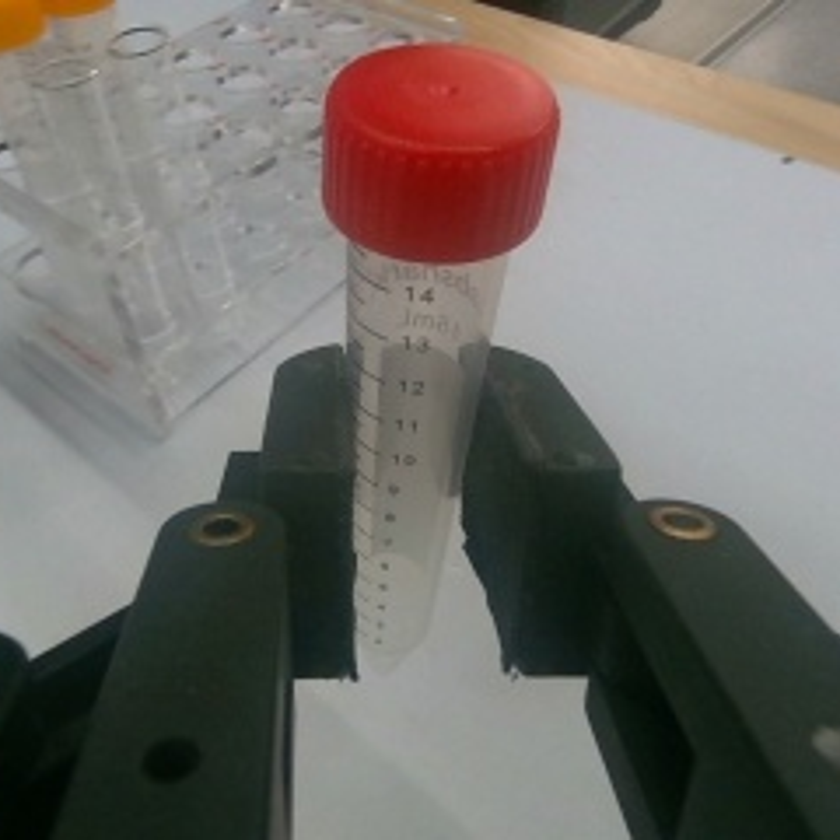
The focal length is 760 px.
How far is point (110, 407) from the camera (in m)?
0.248
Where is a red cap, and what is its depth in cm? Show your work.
Position in the image: (442, 113)
Edges: (327, 154), (551, 154)
Apparent size = 551 − 327 = 224 px
Physical size ≈ 1.7 cm
Depth = focal length × physical size ÷ apparent size = 760 × 1.7 ÷ 224 = 5.8 cm
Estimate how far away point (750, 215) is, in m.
0.300
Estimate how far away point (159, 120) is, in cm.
22.7
